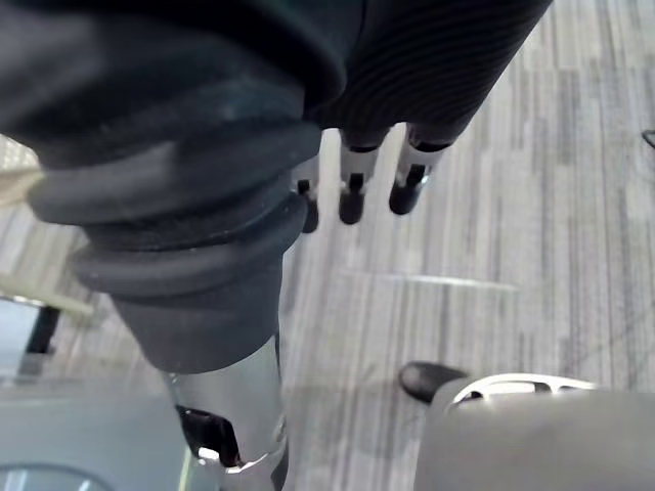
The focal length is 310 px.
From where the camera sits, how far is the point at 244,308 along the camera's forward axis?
6.3 centimetres

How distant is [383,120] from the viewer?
89 mm

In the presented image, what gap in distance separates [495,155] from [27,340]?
3.647ft

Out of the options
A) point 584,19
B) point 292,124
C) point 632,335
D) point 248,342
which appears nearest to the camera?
point 292,124

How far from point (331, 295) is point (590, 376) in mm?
467

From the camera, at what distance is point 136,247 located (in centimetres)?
5.5

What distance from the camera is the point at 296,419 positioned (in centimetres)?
58.3

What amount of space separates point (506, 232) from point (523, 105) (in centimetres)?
31.0

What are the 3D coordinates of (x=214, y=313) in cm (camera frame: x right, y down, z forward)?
(-2.1, 1.1, 6.0)

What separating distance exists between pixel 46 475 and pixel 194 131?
1.204 ft

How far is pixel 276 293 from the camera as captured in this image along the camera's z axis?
0.224 ft

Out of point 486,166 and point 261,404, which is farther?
point 486,166

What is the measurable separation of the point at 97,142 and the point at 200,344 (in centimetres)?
4.0

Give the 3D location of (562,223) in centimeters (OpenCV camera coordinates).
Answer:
(46.6, -6.8, 59.9)

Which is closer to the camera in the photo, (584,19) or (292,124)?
(292,124)

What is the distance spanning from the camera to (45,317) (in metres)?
0.727

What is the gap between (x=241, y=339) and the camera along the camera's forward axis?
0.065 m

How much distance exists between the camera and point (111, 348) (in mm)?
693

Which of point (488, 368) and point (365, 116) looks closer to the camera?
point (365, 116)

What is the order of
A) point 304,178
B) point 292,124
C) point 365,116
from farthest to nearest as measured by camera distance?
point 304,178, point 365,116, point 292,124

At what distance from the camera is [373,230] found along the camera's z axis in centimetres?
66.5

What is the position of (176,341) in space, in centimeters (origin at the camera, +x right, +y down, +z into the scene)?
(-2.9, 1.6, 6.1)

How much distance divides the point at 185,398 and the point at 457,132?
0.109 metres
